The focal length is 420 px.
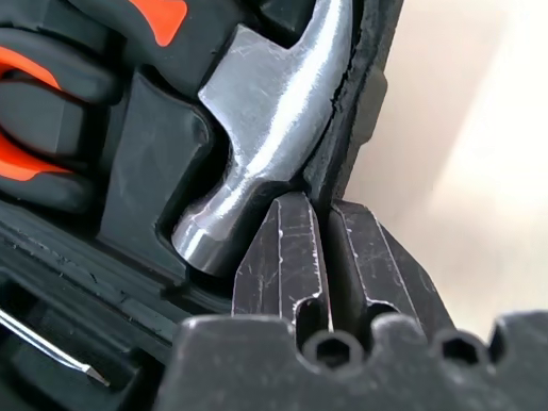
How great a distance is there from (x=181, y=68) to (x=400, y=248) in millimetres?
72

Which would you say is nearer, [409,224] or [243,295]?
[243,295]

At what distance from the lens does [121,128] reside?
0.129 meters

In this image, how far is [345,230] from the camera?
80 mm

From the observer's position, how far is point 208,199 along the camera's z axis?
4.38 inches

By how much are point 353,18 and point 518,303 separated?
0.305 feet

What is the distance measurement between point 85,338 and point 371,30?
12.1 cm

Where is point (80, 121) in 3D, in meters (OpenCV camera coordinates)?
(-0.059, -0.026, 0.129)

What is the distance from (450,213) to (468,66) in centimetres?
5.3

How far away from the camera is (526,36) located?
0.452ft

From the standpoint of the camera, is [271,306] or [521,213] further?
[521,213]

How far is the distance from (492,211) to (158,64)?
0.108m

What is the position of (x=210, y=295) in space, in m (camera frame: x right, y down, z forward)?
(-0.017, 0.024, 0.115)

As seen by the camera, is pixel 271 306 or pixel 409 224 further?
pixel 409 224

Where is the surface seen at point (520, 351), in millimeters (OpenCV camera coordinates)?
(29, 17, 48)

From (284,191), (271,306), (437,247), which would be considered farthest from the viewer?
(437,247)

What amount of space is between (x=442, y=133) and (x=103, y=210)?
4.40 inches

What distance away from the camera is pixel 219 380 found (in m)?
0.046

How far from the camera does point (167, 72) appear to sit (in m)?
0.110

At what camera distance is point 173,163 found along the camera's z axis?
11.2cm

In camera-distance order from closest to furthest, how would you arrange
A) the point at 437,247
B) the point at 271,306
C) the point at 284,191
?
1. the point at 271,306
2. the point at 284,191
3. the point at 437,247

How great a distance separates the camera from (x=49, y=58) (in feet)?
0.402

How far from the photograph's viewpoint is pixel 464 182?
0.434 feet
